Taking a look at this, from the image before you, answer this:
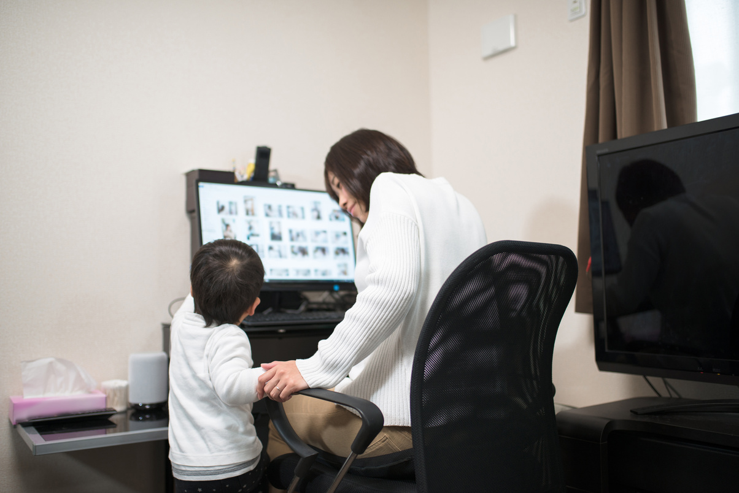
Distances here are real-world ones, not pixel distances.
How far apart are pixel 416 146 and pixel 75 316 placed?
1.69m

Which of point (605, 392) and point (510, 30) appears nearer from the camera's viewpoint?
point (605, 392)

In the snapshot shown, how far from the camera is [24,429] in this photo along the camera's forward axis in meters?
1.43

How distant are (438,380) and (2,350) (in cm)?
146

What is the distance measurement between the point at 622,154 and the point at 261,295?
1280mm

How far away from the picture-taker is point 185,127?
6.53 ft

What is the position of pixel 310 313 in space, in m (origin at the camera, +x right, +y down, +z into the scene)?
(-0.21, 0.24, 1.87)

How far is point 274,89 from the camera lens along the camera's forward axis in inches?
87.5

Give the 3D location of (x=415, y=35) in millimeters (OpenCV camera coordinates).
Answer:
(238, -1083, 2711)

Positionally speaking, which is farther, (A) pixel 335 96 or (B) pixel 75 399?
(A) pixel 335 96

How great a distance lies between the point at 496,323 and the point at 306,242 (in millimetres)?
1194

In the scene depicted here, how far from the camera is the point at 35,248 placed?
169 cm

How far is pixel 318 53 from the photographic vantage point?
2.37 m

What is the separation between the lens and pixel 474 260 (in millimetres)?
854

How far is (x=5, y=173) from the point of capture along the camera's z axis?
5.45ft

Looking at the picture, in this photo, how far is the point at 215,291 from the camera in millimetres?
1196

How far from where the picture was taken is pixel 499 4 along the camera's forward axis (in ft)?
7.71

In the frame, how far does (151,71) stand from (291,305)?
1.01 meters

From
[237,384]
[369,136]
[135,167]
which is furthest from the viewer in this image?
[135,167]

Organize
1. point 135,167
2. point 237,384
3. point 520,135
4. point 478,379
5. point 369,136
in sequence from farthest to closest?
point 520,135 → point 135,167 → point 369,136 → point 237,384 → point 478,379

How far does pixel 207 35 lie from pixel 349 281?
111cm

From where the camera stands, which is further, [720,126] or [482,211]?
[482,211]

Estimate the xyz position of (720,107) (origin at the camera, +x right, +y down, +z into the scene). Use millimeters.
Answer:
(1124, -446, 1691)
